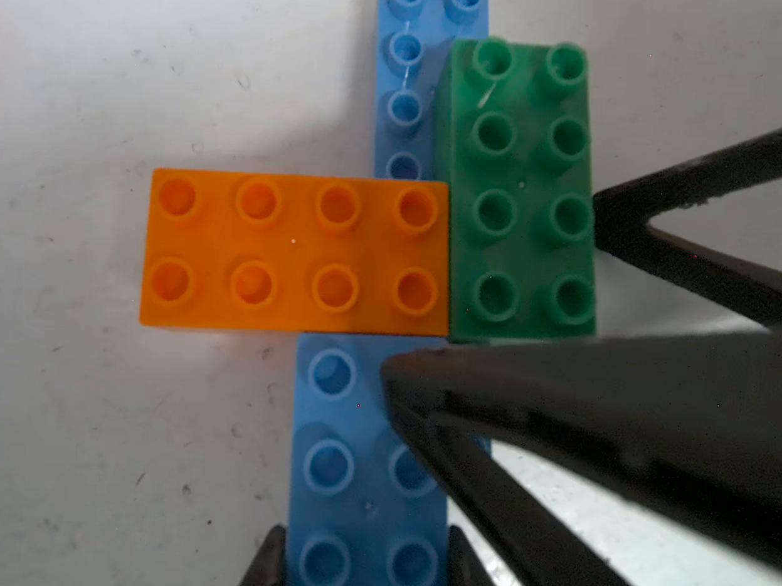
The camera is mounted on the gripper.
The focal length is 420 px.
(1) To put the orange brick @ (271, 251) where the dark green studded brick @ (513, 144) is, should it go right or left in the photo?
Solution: right
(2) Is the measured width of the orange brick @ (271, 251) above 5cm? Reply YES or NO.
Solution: NO
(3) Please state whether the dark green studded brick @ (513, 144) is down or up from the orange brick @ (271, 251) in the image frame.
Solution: up
